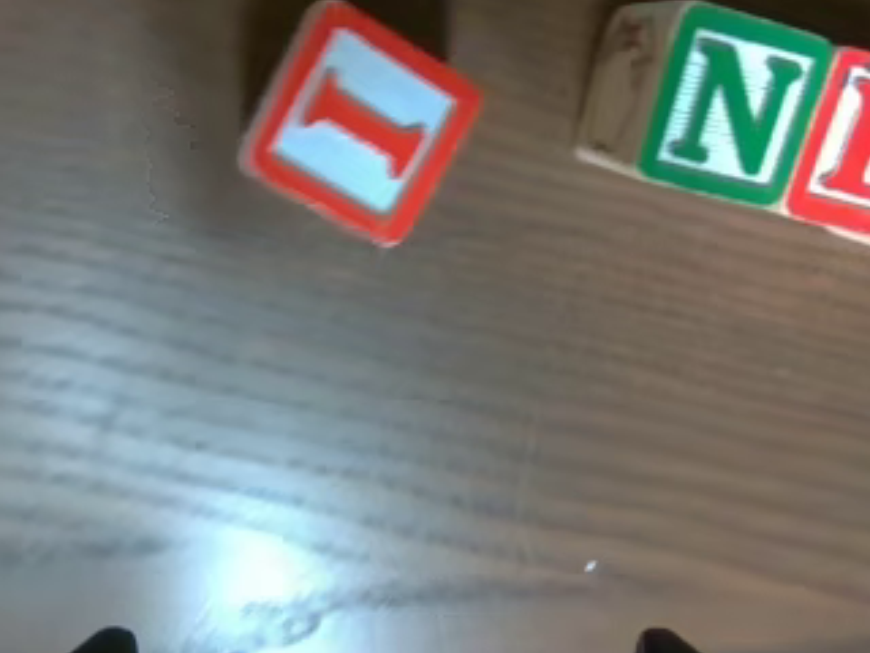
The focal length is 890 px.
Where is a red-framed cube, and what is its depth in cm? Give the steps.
Location: (365, 112)
Opposite edges: (275, 76), (443, 172)
Apparent size = √((443 - 275)² + (172 - 76)²) = 193 px
Physical size ≈ 3.1 cm
Depth = focal length · physical size / apparent size = 890 · 3.1 / 193 = 14.3 cm
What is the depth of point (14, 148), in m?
0.166
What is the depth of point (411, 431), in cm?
19.8
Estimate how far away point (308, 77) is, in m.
0.140
